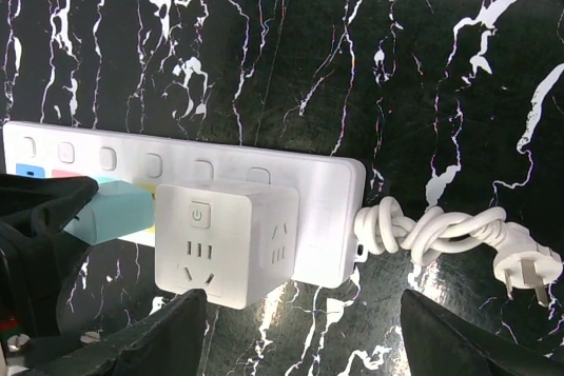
1. To give the cube adapter more sideways clearance from the teal plug, which way should the cube adapter be slid in the image, right or left?
A. right
B. left
A
2. Explaining to a person looking back at the camera: is the cube adapter on their left or right relative to the teal plug?
A. right
B. left
B
3. If the strip were pushed to the left in the image, would it end up nearer the photo's centre?
A. yes
B. no
B
4. Suppose a camera move to centre the strip is too small. Which side of centre will the strip still be on, right or left?
A. left
B. right
A
